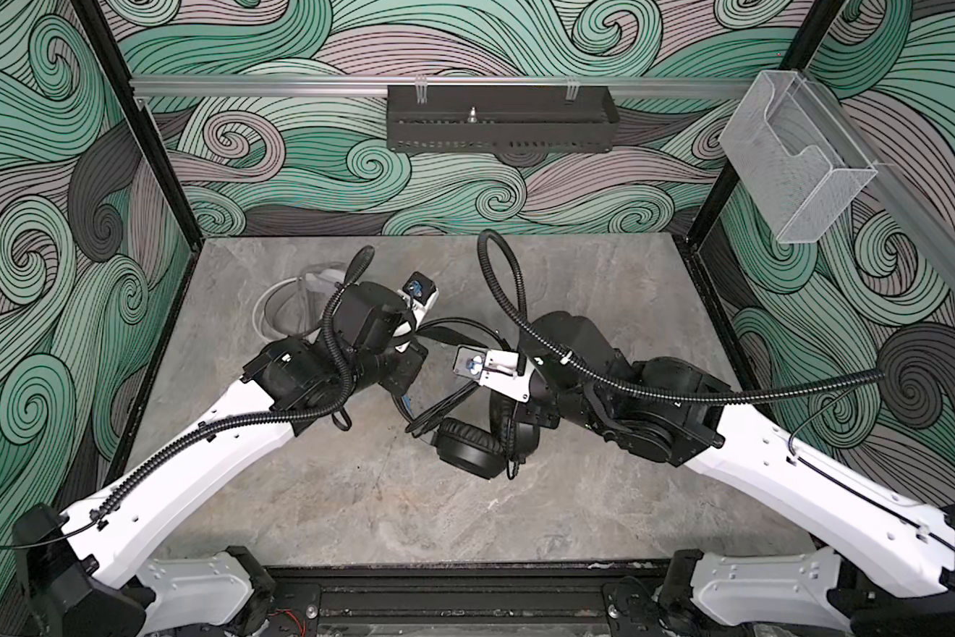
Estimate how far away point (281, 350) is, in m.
0.508
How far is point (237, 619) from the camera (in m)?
0.641
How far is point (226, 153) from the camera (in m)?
1.116
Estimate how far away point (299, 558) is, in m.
0.801
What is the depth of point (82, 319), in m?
0.879
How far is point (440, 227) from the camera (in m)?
1.289
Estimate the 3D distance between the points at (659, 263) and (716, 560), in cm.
72.6
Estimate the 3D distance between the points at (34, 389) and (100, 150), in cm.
42.1
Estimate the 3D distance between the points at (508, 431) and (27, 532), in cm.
48.0
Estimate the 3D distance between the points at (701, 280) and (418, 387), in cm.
73.3
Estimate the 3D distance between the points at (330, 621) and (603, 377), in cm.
56.1
